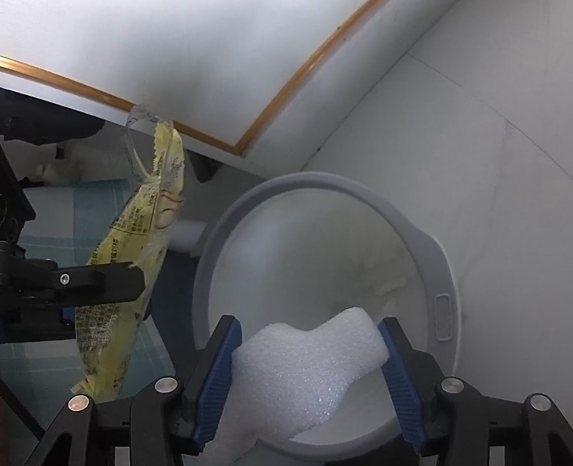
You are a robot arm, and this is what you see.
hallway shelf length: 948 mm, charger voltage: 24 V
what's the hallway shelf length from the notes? 948 mm
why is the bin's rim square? It isn't, the rim is round.
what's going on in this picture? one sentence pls A gripper camera looks down at a round, pale bin on a light tiled floor, with a crumpled yellow wrapper off to the left and a white panel with brown trim behind.
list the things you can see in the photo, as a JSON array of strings ["round bin", "crumpled wrapper", "gripper fingers", "white bumpy object", "checked cloth", "white panel with brown trim", "tiled floor"]
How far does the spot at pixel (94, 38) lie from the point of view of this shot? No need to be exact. Roughly 207 millimetres
